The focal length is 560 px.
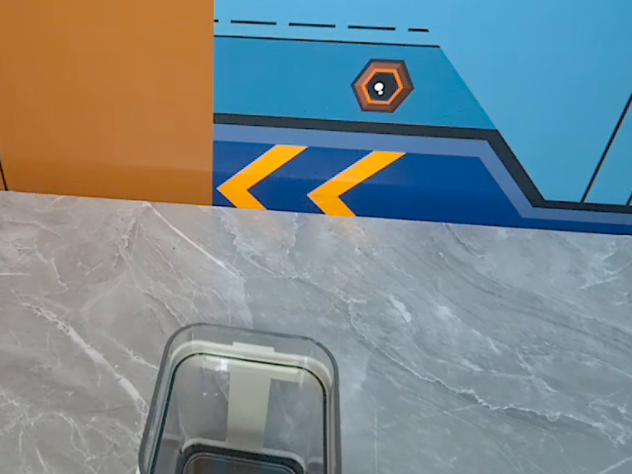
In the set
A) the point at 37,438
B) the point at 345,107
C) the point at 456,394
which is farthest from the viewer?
the point at 345,107

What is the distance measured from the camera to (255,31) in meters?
0.416

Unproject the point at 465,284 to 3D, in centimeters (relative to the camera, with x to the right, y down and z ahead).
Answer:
(10.9, 3.2, 46.4)

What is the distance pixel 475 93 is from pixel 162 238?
27.3 cm

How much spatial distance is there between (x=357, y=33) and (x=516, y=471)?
288 mm

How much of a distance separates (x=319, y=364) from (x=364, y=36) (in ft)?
0.855

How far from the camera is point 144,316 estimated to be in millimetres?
393

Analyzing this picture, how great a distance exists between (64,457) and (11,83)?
0.287 meters

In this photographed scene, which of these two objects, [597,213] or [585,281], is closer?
[585,281]

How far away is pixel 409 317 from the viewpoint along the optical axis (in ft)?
1.420

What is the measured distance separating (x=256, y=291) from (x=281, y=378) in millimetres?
167

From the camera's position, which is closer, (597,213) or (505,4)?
(505,4)

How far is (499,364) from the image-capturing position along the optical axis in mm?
414

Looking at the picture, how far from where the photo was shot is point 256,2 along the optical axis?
1.321 feet

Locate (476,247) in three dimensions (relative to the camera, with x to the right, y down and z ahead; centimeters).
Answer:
(12.7, 0.6, 49.8)

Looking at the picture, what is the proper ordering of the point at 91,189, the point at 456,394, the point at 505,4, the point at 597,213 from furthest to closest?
the point at 597,213, the point at 91,189, the point at 505,4, the point at 456,394

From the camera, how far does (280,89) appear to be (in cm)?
44.8

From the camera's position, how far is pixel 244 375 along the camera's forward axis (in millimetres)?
264

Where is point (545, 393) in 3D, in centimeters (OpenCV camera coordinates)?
(14.2, 9.2, 40.3)

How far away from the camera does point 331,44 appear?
1.404 ft

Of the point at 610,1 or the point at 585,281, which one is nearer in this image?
the point at 610,1

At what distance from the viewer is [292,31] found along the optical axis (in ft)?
1.374

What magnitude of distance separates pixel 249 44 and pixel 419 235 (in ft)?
0.684
